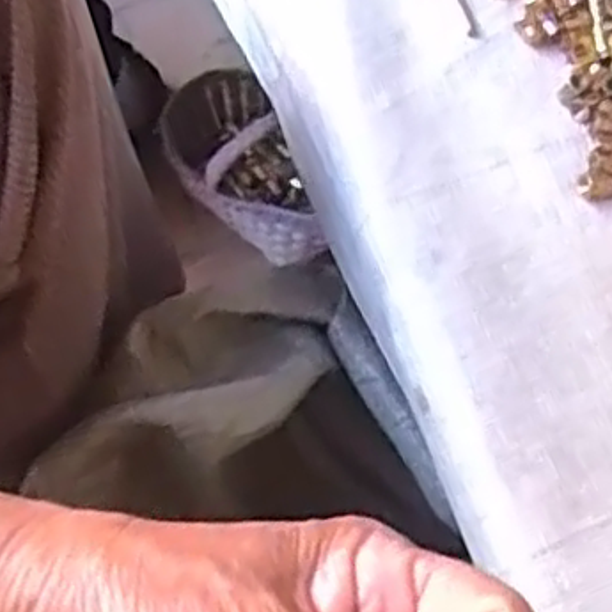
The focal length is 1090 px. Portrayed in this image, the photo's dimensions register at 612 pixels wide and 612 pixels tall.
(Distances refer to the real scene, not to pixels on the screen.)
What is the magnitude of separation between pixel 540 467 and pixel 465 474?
2.5cm

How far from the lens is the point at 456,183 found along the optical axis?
39.6cm

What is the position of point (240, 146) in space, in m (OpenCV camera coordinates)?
(-0.044, -0.107, 0.728)

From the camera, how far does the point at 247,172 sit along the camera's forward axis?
2.748 ft

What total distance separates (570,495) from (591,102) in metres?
0.15

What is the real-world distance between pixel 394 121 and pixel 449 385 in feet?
0.33

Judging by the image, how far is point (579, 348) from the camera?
377 millimetres

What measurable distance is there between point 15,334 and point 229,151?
361mm

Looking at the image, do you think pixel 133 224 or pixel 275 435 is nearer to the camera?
pixel 275 435

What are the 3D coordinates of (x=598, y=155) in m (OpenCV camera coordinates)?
(0.109, -0.057, 0.403)

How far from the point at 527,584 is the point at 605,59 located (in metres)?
0.20

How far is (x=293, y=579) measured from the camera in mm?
263

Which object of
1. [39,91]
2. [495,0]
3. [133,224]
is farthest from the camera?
[133,224]

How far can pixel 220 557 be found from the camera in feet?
0.87

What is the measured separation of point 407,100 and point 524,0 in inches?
2.68

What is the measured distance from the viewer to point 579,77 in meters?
0.41

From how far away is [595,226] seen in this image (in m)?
0.40

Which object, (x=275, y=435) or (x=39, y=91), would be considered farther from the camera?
(x=275, y=435)

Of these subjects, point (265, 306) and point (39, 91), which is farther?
point (265, 306)

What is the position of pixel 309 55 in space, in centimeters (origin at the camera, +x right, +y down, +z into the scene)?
(0.1, -9.8, 42.3)

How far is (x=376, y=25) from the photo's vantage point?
0.42m

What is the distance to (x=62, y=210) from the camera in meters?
0.36

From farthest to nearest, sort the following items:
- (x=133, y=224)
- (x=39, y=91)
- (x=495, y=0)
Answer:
(x=133, y=224)
(x=495, y=0)
(x=39, y=91)
